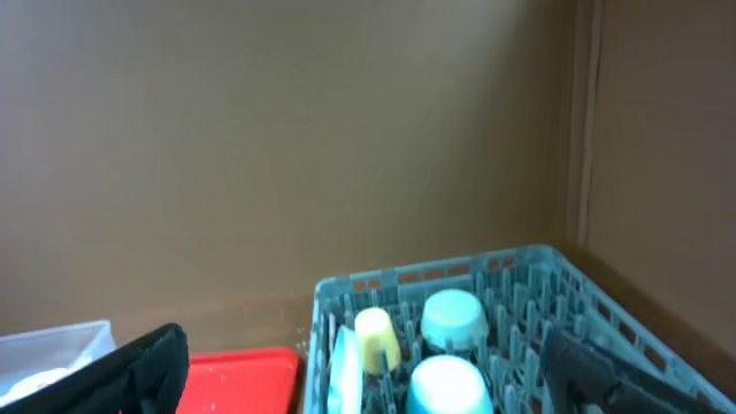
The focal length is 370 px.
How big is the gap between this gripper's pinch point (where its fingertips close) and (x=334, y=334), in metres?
0.66

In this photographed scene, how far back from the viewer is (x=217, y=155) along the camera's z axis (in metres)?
0.82

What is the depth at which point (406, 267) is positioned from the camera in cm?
76.0

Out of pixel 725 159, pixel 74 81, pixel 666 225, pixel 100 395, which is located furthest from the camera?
pixel 74 81

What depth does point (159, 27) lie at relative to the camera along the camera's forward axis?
721 mm

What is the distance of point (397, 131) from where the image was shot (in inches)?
32.23

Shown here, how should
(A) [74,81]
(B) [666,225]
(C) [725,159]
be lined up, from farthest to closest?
(A) [74,81]
(B) [666,225]
(C) [725,159]

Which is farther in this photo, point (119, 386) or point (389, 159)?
point (389, 159)

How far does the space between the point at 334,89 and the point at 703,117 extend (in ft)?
2.06

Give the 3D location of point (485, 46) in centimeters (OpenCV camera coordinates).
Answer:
(25.0, -32.8, 76.6)

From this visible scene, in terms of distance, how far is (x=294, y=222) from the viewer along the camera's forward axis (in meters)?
0.88

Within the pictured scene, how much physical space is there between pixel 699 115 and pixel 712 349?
1.215ft

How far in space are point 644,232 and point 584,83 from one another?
0.33m

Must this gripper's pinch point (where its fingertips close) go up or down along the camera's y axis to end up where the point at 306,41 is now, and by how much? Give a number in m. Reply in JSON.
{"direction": "up", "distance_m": 0.363}

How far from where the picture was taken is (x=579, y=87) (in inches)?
31.46

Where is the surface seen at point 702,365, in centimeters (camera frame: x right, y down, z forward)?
(51.8, 24.4, 56.8)

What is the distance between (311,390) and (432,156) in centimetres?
54.2

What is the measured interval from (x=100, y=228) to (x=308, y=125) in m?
0.55

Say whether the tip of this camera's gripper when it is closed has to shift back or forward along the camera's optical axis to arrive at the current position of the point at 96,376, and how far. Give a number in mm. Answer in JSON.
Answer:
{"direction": "back", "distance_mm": 30}

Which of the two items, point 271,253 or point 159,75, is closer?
point 159,75

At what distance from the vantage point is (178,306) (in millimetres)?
936

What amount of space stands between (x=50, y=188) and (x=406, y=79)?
2.688ft

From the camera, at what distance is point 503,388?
0.56m

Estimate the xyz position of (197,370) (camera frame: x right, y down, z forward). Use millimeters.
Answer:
(-322, 318, 714)

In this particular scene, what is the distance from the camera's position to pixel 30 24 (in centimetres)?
70.8

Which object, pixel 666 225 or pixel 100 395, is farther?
pixel 666 225

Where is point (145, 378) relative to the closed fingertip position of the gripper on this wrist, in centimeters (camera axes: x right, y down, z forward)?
(-4.5, 0.1, -1.8)
